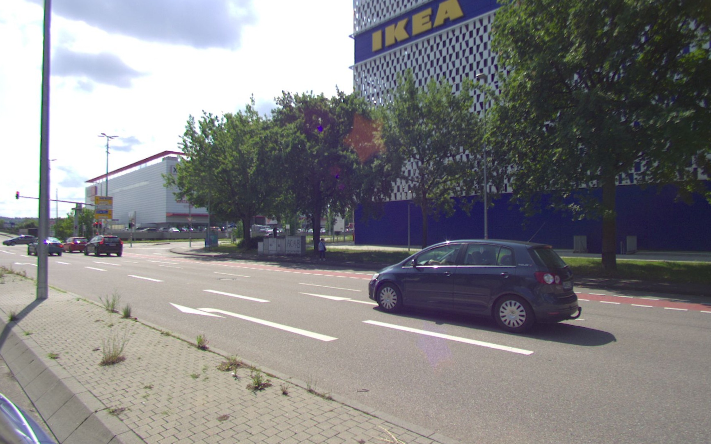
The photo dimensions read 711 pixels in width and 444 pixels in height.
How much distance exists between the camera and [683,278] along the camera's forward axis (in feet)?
54.5

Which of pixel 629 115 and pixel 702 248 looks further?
pixel 702 248

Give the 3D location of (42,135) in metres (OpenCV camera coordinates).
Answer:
(-6.23, -1.67, 8.07)

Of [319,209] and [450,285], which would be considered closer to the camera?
[450,285]

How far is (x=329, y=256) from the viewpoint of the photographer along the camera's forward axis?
31.1 meters

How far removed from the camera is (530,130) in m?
16.9

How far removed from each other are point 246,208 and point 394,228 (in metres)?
15.8

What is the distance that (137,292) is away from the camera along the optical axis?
428 inches

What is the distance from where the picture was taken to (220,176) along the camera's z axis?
113 ft

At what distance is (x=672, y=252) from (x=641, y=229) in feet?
8.06

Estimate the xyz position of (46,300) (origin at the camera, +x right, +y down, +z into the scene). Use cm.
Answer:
(-599, 148, 787)

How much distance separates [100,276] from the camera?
15.1 metres

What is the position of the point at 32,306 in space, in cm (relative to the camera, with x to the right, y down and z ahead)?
(-573, 145, 719)

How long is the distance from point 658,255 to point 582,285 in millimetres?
25386

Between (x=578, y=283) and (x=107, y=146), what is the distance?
60.1 meters

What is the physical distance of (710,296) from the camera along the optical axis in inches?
510

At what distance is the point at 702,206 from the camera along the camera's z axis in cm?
2724

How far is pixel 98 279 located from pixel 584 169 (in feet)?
65.8

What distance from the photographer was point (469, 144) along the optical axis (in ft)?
84.7

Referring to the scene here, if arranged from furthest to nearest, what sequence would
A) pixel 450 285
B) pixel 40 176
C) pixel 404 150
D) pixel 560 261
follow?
pixel 404 150, pixel 40 176, pixel 450 285, pixel 560 261

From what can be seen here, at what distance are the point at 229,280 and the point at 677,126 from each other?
1593 cm

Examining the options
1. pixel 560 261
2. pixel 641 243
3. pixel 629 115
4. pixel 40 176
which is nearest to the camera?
pixel 560 261

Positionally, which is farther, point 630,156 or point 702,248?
point 702,248
